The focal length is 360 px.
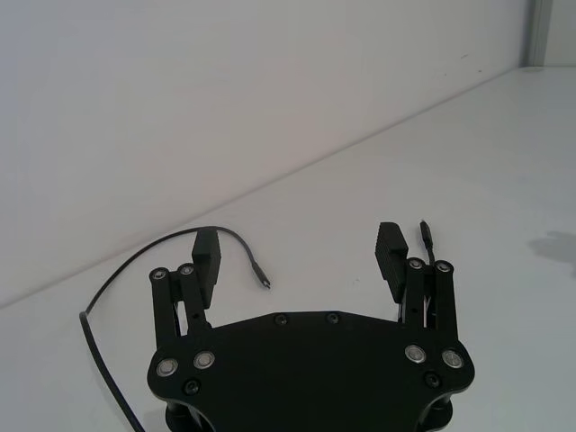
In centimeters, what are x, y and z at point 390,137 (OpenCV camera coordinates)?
(17.7, -13.7, 60.7)

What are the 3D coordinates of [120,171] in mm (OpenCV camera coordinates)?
(-186, -51, 393)

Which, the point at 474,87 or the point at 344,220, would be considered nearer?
the point at 344,220

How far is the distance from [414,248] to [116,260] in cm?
34.9

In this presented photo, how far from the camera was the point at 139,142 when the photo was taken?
392 millimetres

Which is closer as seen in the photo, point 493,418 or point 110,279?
point 493,418

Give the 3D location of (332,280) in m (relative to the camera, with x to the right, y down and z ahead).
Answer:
(0.044, 0.061, 0.342)

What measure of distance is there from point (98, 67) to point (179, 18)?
95 mm

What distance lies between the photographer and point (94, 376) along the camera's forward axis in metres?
0.304

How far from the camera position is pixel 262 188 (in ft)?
1.708

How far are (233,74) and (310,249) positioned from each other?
225mm

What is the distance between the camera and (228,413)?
0.309 ft

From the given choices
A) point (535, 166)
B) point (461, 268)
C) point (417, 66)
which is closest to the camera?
point (461, 268)

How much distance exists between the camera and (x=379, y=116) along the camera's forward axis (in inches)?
23.85

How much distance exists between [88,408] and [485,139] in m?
0.597

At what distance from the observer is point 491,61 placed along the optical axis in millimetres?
739

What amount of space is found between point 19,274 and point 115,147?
172 mm

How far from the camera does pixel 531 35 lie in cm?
77.5

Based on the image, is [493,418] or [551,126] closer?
[493,418]

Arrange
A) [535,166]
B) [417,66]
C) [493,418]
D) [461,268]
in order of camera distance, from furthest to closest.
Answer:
[417,66] > [535,166] > [461,268] > [493,418]

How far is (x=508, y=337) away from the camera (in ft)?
0.842

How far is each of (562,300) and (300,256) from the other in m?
0.229

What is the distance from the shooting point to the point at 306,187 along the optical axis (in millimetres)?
506
